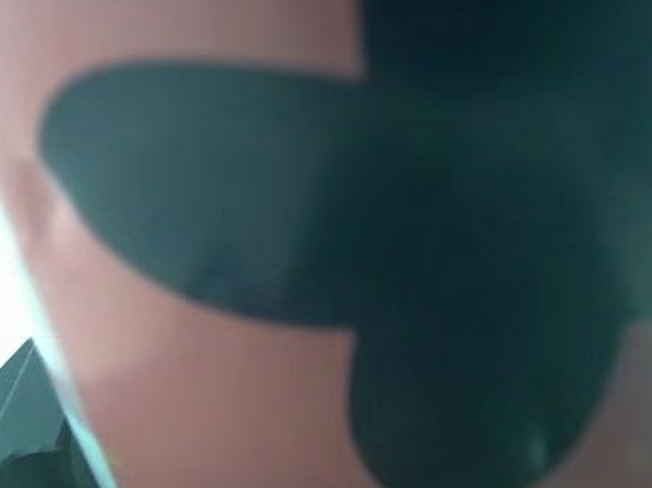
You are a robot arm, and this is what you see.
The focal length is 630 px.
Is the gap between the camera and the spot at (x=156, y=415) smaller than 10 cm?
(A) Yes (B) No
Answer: A
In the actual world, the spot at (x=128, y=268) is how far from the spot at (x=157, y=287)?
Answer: 0.003 m.
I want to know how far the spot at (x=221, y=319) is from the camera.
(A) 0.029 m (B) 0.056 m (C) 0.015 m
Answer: B
